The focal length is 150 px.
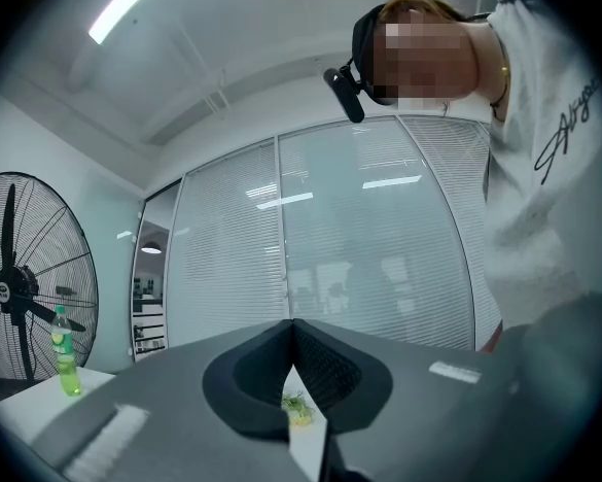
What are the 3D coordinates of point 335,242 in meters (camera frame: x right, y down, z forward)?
(0.201, 0.009, 0.881)

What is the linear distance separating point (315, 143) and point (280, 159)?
31.1cm

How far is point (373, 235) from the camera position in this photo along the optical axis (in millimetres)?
847

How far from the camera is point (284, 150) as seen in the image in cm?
118.4

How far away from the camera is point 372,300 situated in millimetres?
749

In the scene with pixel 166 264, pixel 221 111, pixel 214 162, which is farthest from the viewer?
pixel 221 111

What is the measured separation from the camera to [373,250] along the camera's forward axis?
2.701ft

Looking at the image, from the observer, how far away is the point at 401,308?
0.701 m

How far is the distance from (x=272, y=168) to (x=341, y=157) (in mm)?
536

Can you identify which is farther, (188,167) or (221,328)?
(188,167)

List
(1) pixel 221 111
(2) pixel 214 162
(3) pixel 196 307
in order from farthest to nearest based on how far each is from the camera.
(1) pixel 221 111 → (2) pixel 214 162 → (3) pixel 196 307

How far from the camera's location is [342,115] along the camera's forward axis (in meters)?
1.172

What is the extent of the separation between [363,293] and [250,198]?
99.5cm

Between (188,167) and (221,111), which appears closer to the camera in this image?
(188,167)

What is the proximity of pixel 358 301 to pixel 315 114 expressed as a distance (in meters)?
1.594

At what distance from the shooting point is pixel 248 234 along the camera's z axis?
1.030 m

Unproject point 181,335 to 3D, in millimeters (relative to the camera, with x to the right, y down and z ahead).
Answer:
(-945, 753, 928)

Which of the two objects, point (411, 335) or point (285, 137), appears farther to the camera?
point (285, 137)

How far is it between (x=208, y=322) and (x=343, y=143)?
1.663 m

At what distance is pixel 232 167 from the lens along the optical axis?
50.77 inches

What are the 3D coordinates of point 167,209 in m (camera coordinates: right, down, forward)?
(-1.956, -0.470, 1.821)

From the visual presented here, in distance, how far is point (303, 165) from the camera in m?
1.095

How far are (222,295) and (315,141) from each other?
4.465ft
